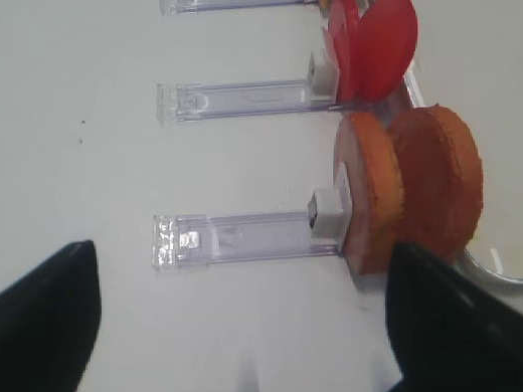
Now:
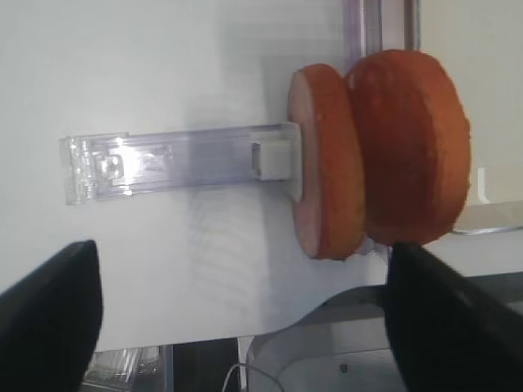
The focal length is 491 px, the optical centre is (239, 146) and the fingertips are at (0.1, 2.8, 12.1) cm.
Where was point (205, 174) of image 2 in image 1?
[270, 248]
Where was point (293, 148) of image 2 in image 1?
[342, 190]
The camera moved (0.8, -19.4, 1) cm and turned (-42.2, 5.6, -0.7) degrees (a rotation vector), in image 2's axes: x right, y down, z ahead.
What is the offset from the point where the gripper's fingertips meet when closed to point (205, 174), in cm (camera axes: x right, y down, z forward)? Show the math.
Same point in image 1: (270, 248)
Lens distortion: small
With the camera's turn undone = (270, 248) rotated by (42.2, -5.6, 0.7) degrees = (222, -143)
Shift in y = -143 − 174 = -317 px
Pixels from centre = -143 − 146 = -289 px
Depth = (focal length × move down − pixels from centre × move ahead) / shift = (491 × (-19.4) − (-289) × 1) / (-317) = (-9525.4 − (-289)) / (-317) = -9236.4 / (-317) = 29.1 cm
Right of the camera = (x − centre x) × depth / focal length = (205 − 239) × 29.1 / 491 = -2.0 cm
Down from the camera = (y − centre y) × depth / focal length = (174 − 146) × 29.1 / 491 = 1.7 cm
From the fingertips = (right, down, depth) − fingertips = (-2.0, 1.7, 29.1) − (0.1, 2.8, 12.1) = (-2.1, -1.1, 17.0) cm
Between the fingers? no
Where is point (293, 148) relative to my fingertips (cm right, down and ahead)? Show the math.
Same point in image 1: (342, 190)
Lens distortion: small
With the camera's turn undone = (342, 190) rotated by (42.2, -5.6, 0.7) degrees = (311, -221)
Shift in y = -221 − 148 = -369 px
Pixels from centre = -221 − 146 = -367 px
Depth = (focal length × move down − pixels from centre × move ahead) / shift = (491 × (-19.4) − (-367) × 1) / (-369) = (-9525.4 − (-367)) / (-369) = -9158.4 / (-369) = 24.8 cm
Right of the camera = (x − centre x) × depth / focal length = (293 − 239) × 24.8 / 491 = 2.7 cm
Down from the camera = (y − centre y) × depth / focal length = (148 − 146) × 24.8 / 491 = 0.1 cm
From the fingertips = (right, down, depth) − fingertips = (2.7, 0.1, 24.8) − (0.1, 2.8, 12.1) = (2.6, -2.7, 12.7) cm
Between the fingers? no
